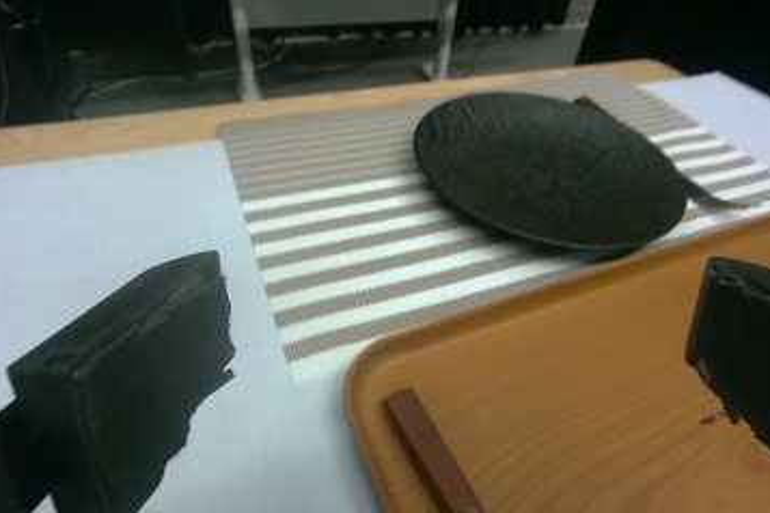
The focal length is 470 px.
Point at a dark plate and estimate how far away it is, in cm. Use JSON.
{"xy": [546, 171], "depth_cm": 37.4}
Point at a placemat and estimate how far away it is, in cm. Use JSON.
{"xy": [378, 266], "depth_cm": 29.1}
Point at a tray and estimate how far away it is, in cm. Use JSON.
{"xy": [583, 425], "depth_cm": 22.4}
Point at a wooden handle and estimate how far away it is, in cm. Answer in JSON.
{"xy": [419, 432], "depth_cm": 20.8}
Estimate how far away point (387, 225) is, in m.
0.319
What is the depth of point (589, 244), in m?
0.294
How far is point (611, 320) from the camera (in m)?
0.274
